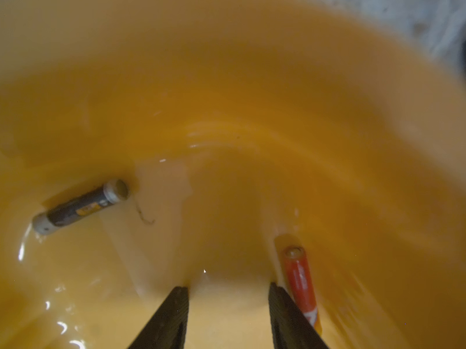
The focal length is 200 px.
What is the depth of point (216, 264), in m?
0.086
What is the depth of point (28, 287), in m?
0.089
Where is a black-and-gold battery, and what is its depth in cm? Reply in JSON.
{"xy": [112, 193], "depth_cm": 7.3}
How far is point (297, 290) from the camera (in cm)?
8.4
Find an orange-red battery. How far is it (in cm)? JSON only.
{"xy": [296, 265], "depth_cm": 8.2}
